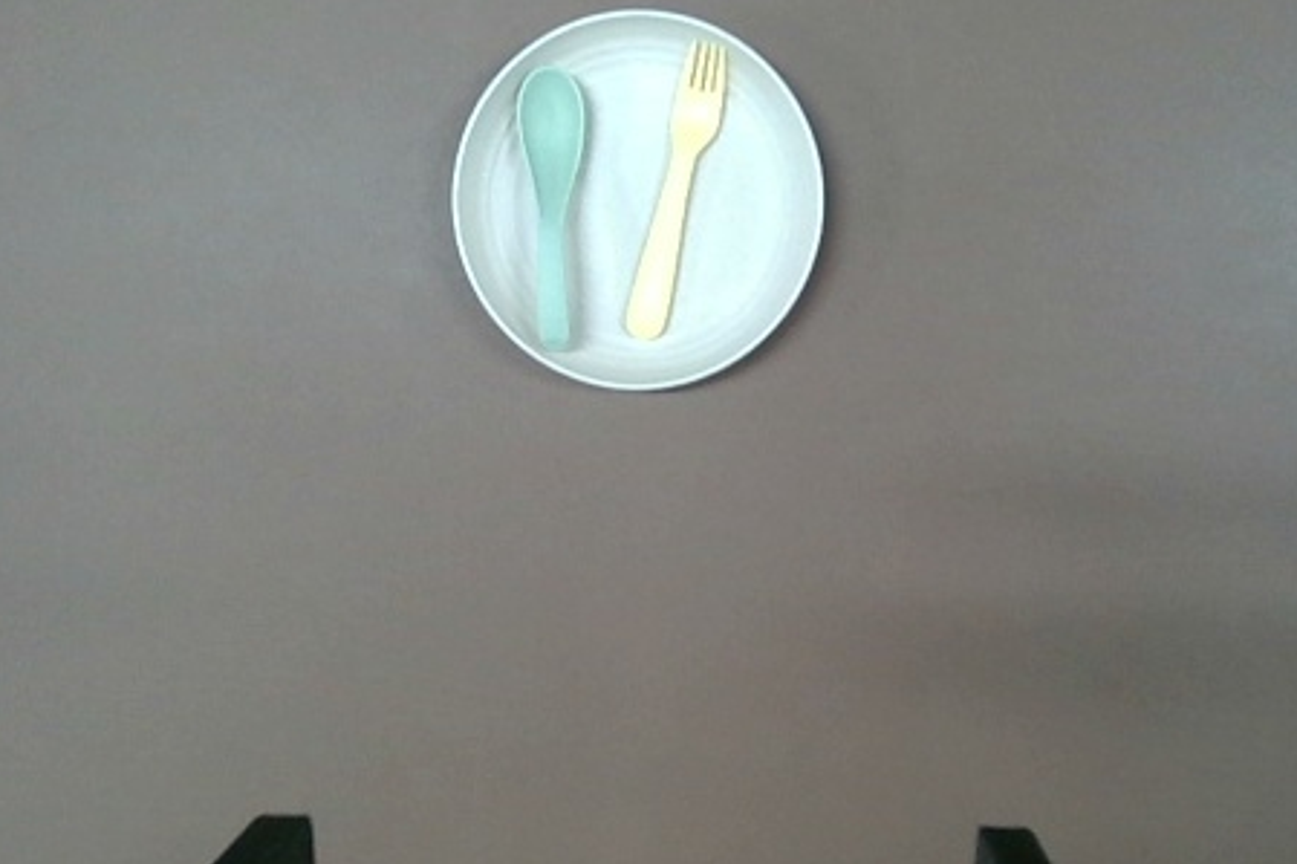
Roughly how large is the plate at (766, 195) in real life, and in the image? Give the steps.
True span ≈ 20.6 cm
Edge pixels: (638, 10), (638, 391)
Apparent span = 391 - 10 = 381 px
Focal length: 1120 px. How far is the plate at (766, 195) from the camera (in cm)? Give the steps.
Distance = focal length · true span / apparent span = 1120 · 20.6 / 381 = 60.6 cm
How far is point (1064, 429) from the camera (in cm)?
62.7
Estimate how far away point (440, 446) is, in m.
0.644
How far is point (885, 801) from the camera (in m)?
0.658
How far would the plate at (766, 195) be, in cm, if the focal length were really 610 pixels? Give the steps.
Distance = focal length · true span / apparent span = 610 · 20.6 / 381 = 33.0 cm
